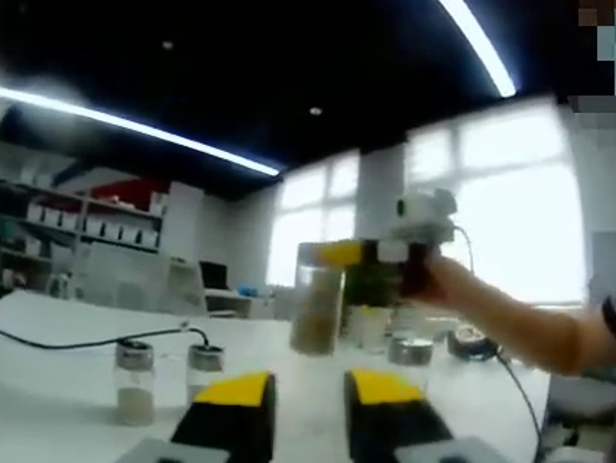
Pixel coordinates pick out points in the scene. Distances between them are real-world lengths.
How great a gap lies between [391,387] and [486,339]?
83.3cm

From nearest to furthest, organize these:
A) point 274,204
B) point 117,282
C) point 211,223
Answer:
point 117,282 → point 274,204 → point 211,223

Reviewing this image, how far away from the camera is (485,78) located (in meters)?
2.25

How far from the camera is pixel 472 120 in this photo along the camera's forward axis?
8.249 ft

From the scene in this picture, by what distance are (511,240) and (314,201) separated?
2666 mm

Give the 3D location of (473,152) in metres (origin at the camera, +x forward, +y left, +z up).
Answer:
(2.466, -1.551, 0.750)

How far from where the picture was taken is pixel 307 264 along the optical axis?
13.00 inches

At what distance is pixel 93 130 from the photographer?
3.87m

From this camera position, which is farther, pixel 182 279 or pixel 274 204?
pixel 274 204

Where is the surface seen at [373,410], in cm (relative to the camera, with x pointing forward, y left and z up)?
(7.6, -1.9, -5.2)

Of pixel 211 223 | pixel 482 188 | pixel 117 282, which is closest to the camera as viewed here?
pixel 117 282

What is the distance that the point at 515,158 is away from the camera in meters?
2.13

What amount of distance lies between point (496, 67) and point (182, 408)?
98.18 inches

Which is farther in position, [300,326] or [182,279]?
[182,279]

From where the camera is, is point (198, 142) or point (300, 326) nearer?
point (300, 326)

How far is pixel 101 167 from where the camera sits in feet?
14.10

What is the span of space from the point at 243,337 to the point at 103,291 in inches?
34.40

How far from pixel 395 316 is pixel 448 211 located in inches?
34.79

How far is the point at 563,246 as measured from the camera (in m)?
1.69

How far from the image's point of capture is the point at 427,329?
3.750 ft

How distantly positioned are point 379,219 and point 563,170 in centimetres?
198.5

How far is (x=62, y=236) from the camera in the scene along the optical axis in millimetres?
3671

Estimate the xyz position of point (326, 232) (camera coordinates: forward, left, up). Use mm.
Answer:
(3845, -230, -8)
